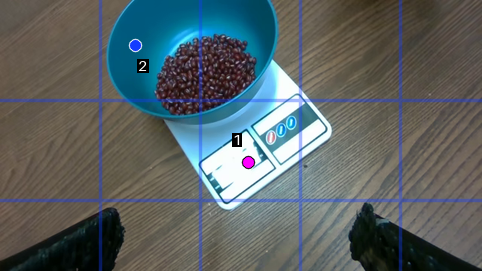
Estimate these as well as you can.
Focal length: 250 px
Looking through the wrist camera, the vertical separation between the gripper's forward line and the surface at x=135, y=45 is 0.044 m up.
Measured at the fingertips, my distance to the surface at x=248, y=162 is 0.175 m.
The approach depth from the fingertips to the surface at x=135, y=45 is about 0.213 m.
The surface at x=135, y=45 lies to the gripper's left.
